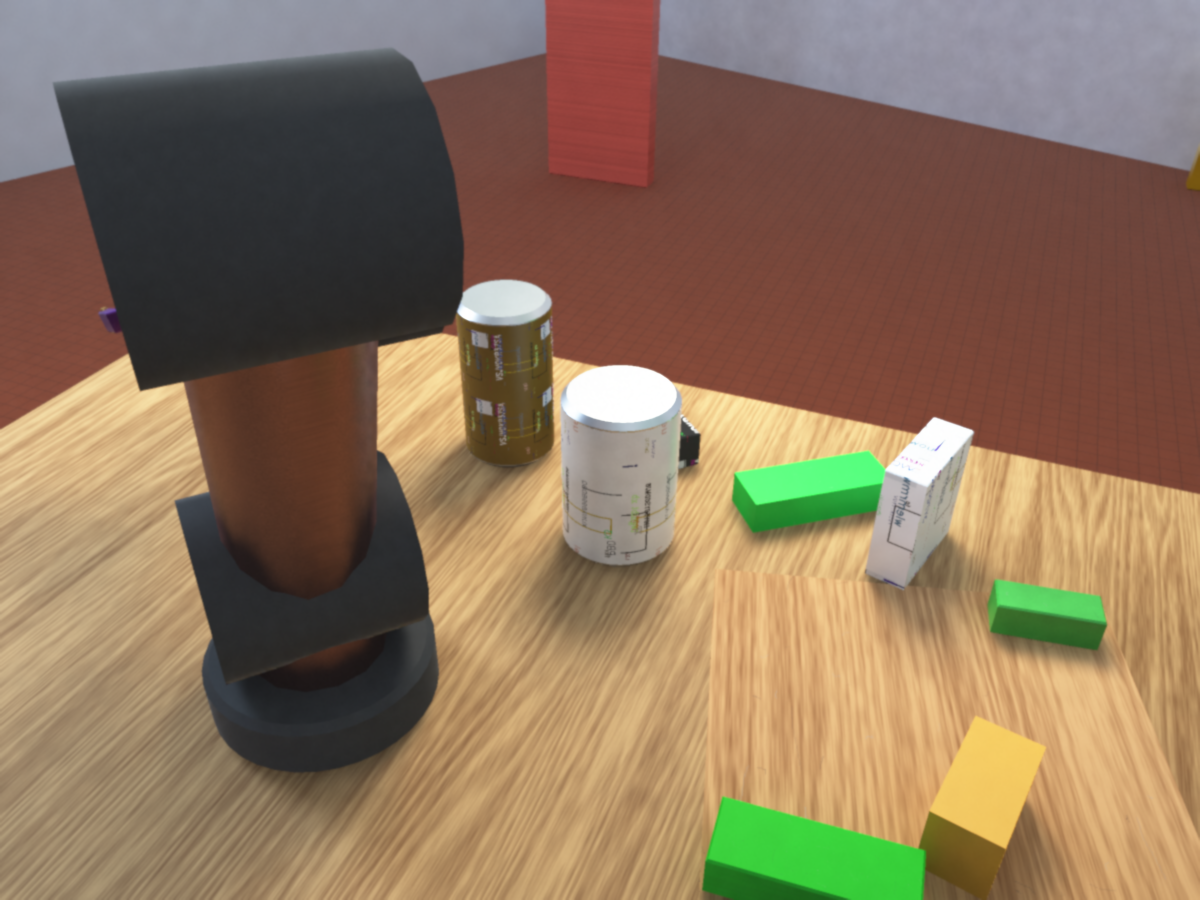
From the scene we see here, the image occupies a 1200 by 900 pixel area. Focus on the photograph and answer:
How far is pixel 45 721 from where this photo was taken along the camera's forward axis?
1.781ft

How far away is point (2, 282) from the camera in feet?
8.03

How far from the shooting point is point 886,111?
145.90 inches

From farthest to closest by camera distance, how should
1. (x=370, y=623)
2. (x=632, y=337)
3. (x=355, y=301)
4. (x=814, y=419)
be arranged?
(x=632, y=337) > (x=814, y=419) > (x=370, y=623) > (x=355, y=301)

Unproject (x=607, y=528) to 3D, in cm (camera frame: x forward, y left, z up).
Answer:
(62.9, -0.5, -4.9)

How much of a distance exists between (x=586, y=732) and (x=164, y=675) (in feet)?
0.79

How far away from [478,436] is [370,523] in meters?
0.27

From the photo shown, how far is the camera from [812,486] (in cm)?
68.4

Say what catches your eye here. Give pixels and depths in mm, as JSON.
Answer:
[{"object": "block", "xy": [1046, 614], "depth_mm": 585}]

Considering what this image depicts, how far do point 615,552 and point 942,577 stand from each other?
208 millimetres

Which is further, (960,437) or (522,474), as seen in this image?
(522,474)

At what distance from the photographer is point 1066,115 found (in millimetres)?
3365

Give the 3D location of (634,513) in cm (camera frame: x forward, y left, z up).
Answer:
(62.3, -2.1, -3.9)

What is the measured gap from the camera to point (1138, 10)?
3100mm

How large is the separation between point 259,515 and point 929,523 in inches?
15.89

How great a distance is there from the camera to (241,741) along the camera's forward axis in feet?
1.68

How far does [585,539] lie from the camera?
64.2 cm

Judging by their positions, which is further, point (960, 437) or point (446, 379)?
point (446, 379)
